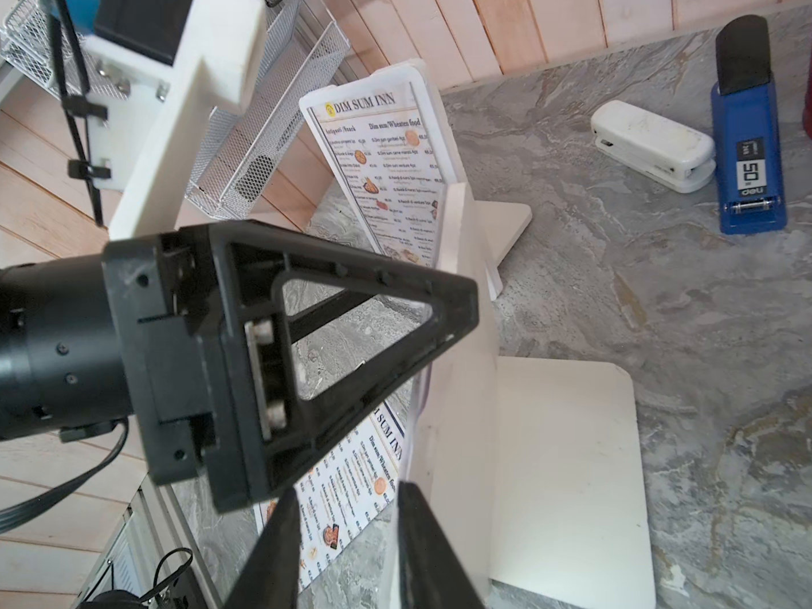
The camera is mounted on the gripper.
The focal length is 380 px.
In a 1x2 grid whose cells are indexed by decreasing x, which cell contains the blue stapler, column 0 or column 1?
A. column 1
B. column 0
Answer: B.
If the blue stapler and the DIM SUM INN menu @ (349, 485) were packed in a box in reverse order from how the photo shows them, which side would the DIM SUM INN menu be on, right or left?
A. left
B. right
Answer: B.
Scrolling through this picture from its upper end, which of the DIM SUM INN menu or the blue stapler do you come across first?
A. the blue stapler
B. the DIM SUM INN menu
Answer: A.
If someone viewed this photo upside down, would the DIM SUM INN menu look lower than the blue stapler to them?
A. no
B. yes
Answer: A.
